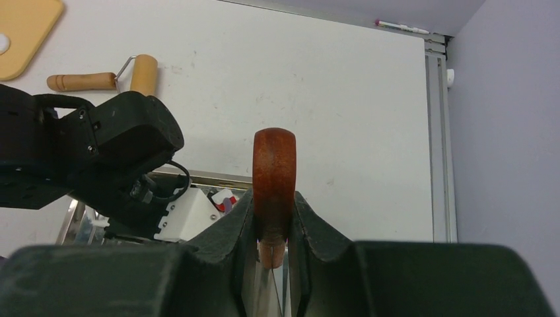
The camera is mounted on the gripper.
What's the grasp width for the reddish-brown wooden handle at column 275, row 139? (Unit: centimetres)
1.5 centimetres
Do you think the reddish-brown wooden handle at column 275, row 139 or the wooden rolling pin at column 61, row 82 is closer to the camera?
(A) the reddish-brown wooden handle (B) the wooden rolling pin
(A) the reddish-brown wooden handle
